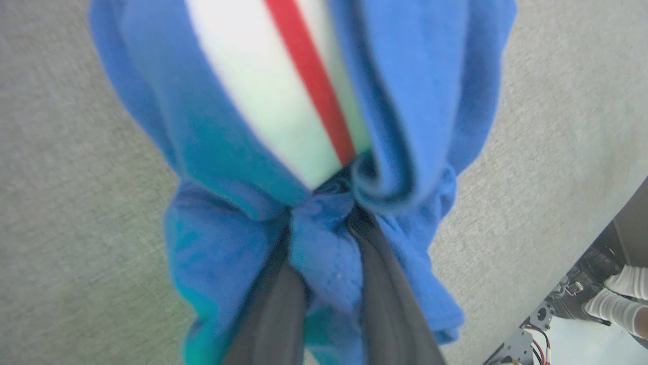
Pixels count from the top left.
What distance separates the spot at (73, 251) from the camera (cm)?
The depth is 8.3 centimeters.
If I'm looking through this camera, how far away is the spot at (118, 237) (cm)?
Maybe 8.8 centimeters.
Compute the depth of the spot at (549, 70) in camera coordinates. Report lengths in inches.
Its depth is about 6.1 inches.
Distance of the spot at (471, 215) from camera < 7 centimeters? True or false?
False.
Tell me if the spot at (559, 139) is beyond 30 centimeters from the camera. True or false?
False.
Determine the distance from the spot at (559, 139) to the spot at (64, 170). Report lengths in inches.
I'd say 10.3 inches.
